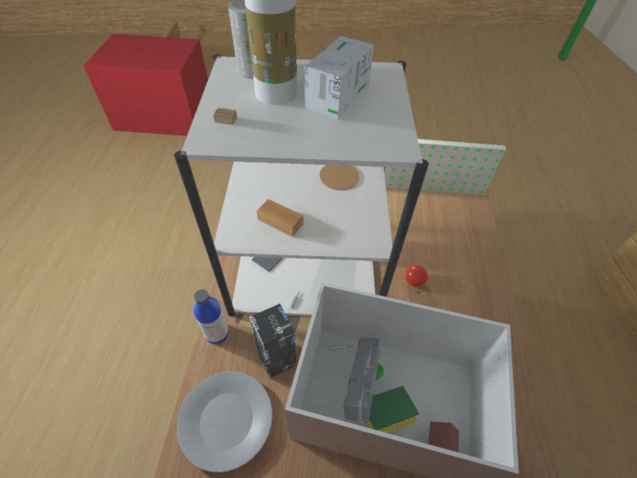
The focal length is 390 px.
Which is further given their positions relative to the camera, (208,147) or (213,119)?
(213,119)

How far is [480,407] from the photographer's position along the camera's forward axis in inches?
31.97

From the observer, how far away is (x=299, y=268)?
1.090 m

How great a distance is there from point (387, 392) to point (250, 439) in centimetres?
30.3

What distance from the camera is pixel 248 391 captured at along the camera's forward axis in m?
0.883

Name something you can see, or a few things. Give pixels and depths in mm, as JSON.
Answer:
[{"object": "coaster", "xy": [339, 177], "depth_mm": 945}, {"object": "box", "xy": [338, 77], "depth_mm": 609}, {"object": "bottle", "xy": [210, 317], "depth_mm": 860}]

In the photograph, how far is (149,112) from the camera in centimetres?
236.7

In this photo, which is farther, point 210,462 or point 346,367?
point 346,367

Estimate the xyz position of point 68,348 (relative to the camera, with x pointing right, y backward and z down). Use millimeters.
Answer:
(-1030, -1611, 451)

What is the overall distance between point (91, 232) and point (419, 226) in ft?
5.444

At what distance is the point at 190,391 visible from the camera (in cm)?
86.9

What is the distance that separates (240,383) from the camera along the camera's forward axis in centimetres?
89.0

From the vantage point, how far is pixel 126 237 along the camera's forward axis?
1.973 meters

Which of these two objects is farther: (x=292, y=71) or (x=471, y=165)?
(x=471, y=165)

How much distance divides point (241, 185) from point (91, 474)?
46.42 inches

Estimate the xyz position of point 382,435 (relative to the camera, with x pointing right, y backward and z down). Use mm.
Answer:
(104, -641, 320)

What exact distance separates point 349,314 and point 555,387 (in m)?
1.183

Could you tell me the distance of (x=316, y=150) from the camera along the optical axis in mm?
617
